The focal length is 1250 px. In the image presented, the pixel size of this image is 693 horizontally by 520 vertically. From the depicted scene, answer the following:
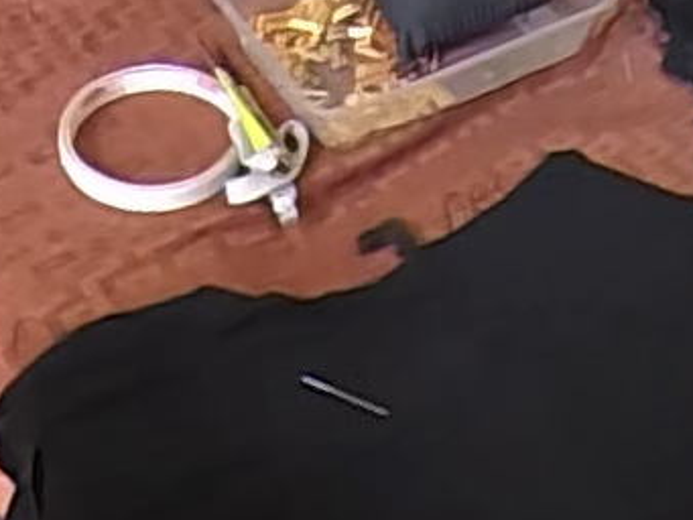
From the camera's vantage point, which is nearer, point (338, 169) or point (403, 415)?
point (403, 415)

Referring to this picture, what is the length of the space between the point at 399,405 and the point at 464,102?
0.174 meters

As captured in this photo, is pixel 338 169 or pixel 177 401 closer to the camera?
pixel 177 401

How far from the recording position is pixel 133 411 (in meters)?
0.481

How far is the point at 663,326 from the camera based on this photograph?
53.4 centimetres

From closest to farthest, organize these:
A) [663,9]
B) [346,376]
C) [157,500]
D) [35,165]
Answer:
1. [157,500]
2. [346,376]
3. [35,165]
4. [663,9]

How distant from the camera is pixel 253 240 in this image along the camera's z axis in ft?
1.794

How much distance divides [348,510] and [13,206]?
0.669 feet

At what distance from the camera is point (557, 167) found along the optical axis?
59.2cm

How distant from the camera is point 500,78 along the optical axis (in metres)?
0.609

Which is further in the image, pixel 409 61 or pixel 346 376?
pixel 409 61

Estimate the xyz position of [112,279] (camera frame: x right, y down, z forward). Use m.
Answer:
(-0.097, 0.008, 0.527)

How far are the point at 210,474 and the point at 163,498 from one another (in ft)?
0.062

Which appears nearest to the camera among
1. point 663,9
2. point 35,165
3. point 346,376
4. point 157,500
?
point 157,500

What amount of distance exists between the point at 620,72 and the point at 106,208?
0.871ft

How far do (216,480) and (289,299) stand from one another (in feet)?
0.292

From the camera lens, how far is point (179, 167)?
0.558 meters

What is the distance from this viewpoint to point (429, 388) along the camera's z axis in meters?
0.503

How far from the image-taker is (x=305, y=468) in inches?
18.70

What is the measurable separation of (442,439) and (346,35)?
23.0 centimetres

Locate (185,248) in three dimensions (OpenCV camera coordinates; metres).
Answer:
(-0.068, -0.005, 0.538)

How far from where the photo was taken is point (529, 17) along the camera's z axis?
24.15 inches

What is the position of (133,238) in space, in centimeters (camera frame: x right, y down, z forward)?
(-9.1, -0.9, 53.7)
